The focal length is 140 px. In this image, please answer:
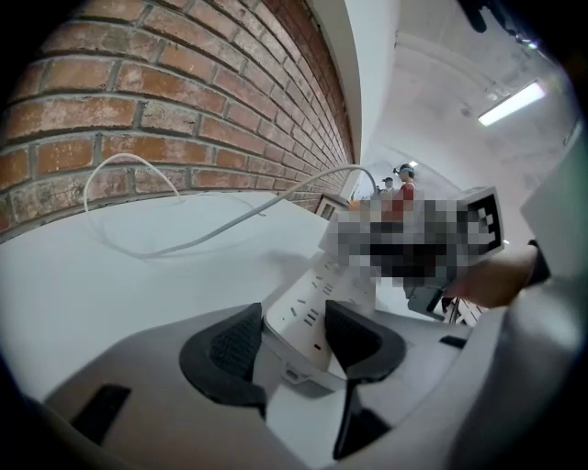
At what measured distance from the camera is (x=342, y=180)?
2.178 metres

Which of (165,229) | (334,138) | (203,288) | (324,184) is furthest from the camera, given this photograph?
(324,184)

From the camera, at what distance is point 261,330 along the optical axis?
3.54 inches

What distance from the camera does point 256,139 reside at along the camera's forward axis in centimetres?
37.3

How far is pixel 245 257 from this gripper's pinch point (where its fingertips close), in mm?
113

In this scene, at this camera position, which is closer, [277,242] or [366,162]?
[277,242]

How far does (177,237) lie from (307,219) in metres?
0.338

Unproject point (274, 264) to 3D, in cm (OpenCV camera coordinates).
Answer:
(-2.9, 4.3, 19.9)

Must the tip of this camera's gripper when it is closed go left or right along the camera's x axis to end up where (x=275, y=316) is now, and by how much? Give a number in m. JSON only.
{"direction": "left", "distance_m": 0.022}

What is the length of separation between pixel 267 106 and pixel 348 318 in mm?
517

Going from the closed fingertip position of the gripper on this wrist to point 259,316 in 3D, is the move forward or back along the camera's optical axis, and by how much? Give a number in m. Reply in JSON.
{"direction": "back", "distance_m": 0.024}

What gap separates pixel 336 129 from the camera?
86.5 cm

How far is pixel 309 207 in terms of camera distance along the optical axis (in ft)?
4.084

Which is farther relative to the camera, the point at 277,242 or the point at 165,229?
the point at 277,242

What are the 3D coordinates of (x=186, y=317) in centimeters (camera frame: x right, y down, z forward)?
(-9.3, 7.1, 9.2)

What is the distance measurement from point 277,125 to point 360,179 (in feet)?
9.479

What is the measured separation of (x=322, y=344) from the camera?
3.31 inches

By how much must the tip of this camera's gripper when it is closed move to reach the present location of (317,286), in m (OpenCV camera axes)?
(0.013, -0.006, 0.012)

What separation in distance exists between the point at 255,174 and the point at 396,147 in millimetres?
3180

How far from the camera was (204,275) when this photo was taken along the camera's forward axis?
0.137 m

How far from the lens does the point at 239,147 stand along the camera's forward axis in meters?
0.336

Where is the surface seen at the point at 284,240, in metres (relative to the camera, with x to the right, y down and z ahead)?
(-0.019, 0.011, 0.268)

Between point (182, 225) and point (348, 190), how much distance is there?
2.984 metres

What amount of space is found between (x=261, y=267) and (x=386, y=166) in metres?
3.780

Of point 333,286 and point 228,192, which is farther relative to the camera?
point 228,192

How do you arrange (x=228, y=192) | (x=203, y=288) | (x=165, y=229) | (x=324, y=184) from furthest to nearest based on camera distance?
(x=324, y=184) → (x=228, y=192) → (x=165, y=229) → (x=203, y=288)

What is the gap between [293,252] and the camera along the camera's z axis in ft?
0.801
